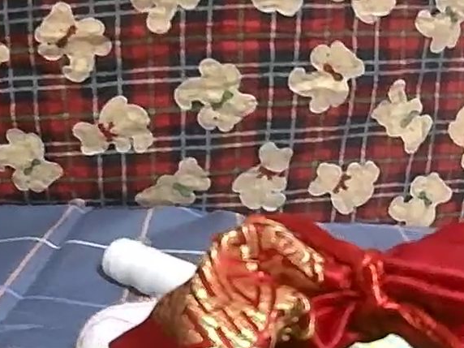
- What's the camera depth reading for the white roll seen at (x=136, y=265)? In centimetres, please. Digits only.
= 35.4
